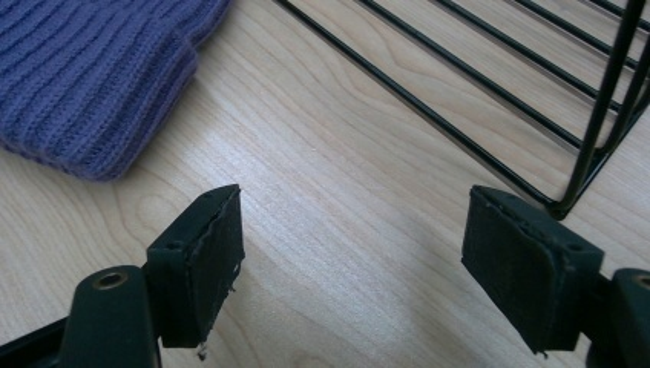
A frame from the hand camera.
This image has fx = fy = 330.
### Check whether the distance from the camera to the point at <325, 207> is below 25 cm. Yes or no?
yes

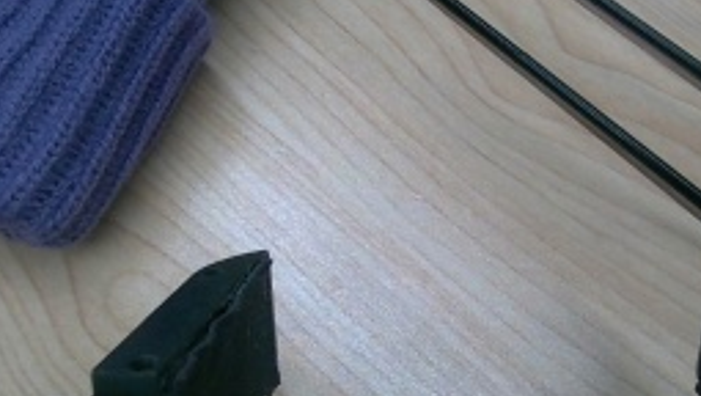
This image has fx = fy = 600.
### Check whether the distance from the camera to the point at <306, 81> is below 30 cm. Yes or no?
yes

